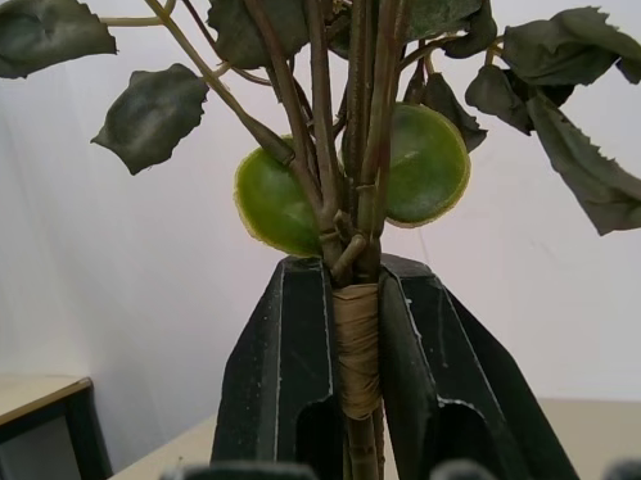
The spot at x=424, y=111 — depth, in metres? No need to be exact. 0.10
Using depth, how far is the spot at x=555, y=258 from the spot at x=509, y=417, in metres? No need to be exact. 0.54
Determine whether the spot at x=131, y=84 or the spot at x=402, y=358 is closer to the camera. spot at x=402, y=358
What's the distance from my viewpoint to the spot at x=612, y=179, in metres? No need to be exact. 0.10
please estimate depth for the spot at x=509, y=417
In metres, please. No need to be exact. 0.06
